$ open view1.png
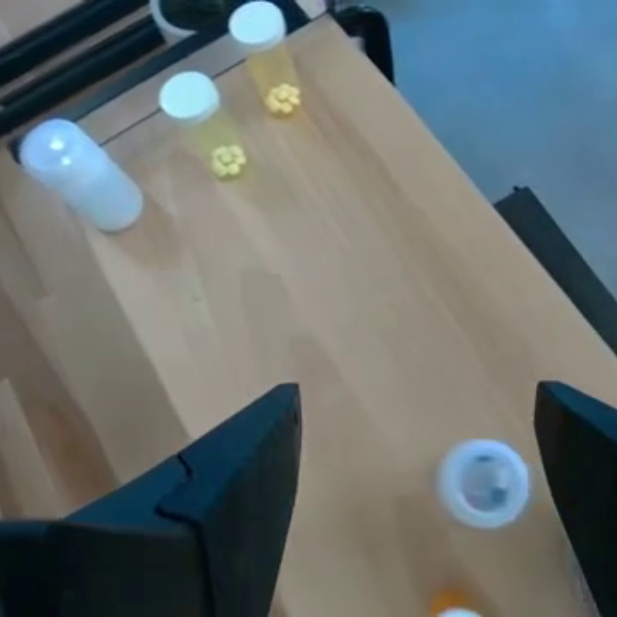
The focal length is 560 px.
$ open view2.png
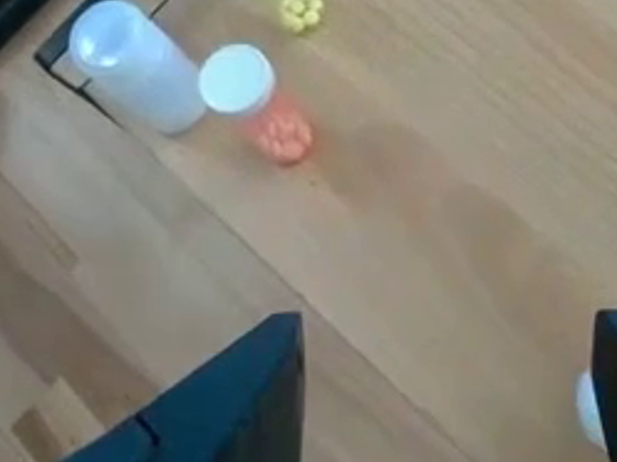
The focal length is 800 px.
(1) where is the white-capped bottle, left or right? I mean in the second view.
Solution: left
